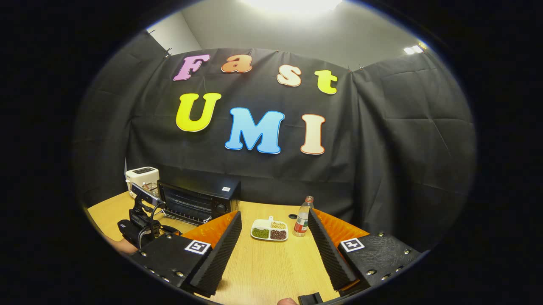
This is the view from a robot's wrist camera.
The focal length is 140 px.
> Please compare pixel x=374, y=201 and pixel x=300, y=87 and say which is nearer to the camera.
Pixel x=374, y=201
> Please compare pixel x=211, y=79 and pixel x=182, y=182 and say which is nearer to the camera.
Pixel x=182, y=182
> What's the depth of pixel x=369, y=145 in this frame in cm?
About 66.5 centimeters
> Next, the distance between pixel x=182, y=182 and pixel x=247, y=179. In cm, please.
About 38.5 centimeters
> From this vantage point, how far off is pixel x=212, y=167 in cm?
About 76.0 centimeters
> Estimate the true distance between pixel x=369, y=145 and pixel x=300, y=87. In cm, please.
About 60.4 centimeters
